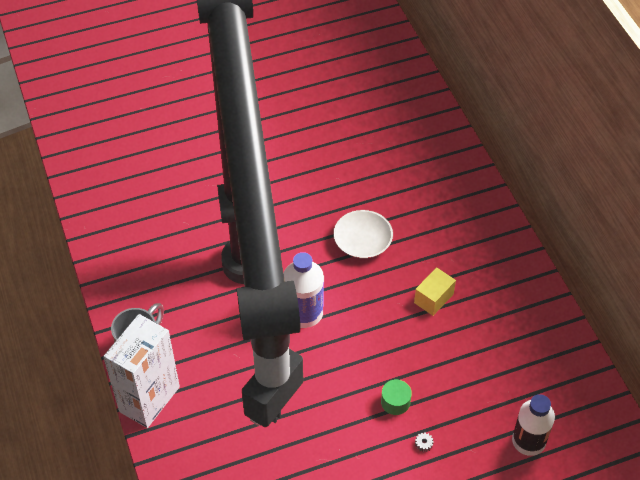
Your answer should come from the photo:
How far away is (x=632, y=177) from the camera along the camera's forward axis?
1.771 meters

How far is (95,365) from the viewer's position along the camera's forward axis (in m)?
2.679

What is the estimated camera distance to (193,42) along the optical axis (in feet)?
7.645

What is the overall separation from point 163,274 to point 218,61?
62.8cm

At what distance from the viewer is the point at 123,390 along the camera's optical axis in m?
1.763

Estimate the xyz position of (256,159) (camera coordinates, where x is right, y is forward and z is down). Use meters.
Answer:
(-0.077, 1.422, -0.097)

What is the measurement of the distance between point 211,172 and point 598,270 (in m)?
0.705

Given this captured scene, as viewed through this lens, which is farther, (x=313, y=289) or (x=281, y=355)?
(x=313, y=289)

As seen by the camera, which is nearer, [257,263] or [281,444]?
[257,263]

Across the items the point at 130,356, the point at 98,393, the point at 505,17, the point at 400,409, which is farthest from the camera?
the point at 98,393

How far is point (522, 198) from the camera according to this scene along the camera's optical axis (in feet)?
7.242

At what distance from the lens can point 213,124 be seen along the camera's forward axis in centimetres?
220.2

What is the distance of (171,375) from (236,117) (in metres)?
0.544

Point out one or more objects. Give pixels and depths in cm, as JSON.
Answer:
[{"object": "bowl", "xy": [363, 233], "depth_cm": 204.6}, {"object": "cylinder", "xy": [396, 397], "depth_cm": 182.5}]

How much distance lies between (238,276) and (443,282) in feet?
1.120

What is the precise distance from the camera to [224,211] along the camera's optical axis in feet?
6.026

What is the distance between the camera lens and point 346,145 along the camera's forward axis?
7.122 ft

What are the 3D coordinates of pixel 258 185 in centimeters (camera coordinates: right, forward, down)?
(-7.4, 141.3, -6.6)
